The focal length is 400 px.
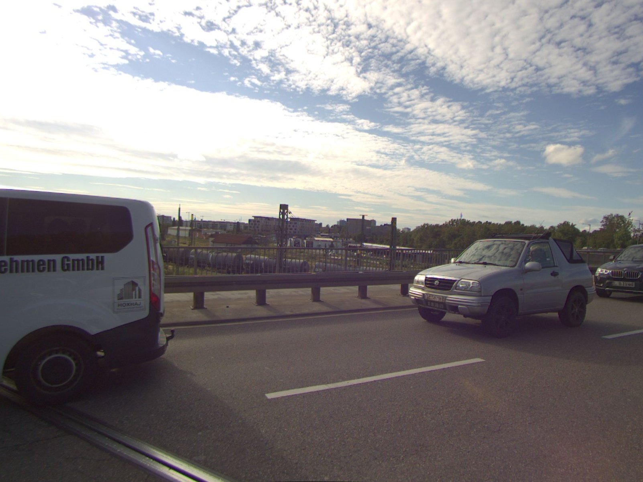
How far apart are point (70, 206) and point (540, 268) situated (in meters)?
7.28

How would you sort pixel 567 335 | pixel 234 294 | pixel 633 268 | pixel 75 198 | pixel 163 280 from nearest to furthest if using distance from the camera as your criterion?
pixel 75 198, pixel 163 280, pixel 567 335, pixel 234 294, pixel 633 268

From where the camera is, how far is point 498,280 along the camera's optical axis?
6514mm

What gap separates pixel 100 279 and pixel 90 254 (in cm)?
25

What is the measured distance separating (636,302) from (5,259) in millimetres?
13494

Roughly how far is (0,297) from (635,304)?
13.1 m

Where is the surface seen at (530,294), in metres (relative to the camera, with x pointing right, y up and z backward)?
(3.65, -0.90, -6.96)

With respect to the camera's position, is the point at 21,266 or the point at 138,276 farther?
the point at 138,276

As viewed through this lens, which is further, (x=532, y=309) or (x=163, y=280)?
(x=532, y=309)

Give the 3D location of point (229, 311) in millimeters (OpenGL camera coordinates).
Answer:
(-1821, -1336, -7767)

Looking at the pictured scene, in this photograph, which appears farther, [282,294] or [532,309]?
[282,294]

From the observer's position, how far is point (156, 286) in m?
4.04

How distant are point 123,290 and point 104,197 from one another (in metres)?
0.90

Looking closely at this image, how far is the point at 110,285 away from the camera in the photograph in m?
3.77

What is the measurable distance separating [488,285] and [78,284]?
18.6 ft

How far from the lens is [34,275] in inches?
137

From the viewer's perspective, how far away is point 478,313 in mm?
6827

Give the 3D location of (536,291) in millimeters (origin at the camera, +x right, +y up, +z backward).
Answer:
(3836, -872, -7087)

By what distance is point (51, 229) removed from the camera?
11.8 ft

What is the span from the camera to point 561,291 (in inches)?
292

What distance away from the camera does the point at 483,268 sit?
6825 millimetres

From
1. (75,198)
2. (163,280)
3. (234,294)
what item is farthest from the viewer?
(234,294)

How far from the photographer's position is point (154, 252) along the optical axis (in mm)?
4053
